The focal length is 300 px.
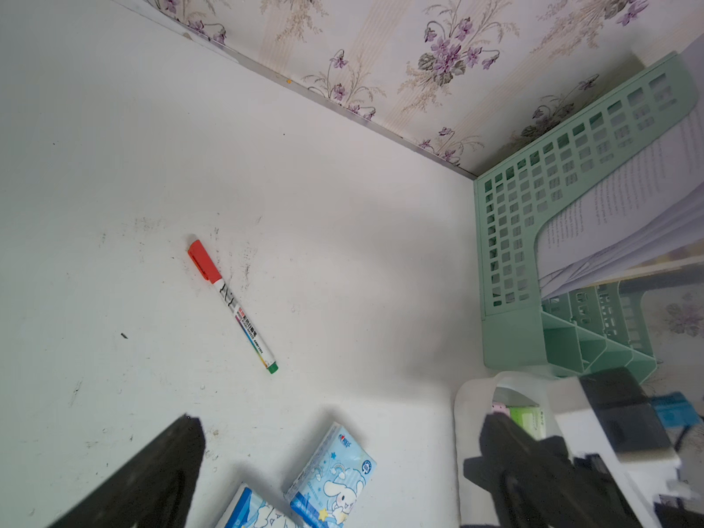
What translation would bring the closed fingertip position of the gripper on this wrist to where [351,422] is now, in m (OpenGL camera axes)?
(0.002, -0.110, -0.226)

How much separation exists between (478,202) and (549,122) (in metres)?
0.16

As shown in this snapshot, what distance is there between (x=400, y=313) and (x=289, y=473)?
20.9 cm

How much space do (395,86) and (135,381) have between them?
47.5 centimetres

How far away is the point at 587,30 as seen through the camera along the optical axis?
0.39 m

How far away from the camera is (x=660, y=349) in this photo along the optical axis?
0.68 metres

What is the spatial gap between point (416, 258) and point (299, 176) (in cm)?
19.9

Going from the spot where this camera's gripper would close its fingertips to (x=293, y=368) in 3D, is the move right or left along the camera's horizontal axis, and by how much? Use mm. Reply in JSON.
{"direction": "left", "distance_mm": 59}

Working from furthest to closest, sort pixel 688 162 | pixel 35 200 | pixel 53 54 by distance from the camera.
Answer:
pixel 688 162 → pixel 53 54 → pixel 35 200

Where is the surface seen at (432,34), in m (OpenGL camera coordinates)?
(0.106, 0.285, -0.392)

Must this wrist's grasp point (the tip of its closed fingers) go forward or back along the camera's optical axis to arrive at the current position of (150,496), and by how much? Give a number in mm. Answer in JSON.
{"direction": "back", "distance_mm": 26}

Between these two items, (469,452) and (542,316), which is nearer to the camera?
(469,452)

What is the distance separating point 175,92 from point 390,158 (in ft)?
0.98

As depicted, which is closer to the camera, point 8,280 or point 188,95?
point 8,280

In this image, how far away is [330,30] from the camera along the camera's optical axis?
0.39 meters

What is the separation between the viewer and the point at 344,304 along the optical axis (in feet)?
1.18

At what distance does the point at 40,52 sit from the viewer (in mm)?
272

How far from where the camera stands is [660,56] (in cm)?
41.2

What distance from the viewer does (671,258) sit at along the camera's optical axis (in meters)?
0.41

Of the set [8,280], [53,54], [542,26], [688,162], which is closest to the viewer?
[8,280]

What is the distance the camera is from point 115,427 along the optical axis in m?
0.23

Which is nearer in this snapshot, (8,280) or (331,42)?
(8,280)

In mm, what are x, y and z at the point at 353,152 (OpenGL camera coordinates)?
(1, 156, -437)

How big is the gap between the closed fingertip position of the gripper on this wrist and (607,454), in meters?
0.16

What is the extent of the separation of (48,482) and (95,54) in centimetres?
36.2

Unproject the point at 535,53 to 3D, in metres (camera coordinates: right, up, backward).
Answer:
(0.252, 0.272, -0.411)

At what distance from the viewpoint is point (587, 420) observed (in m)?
0.18
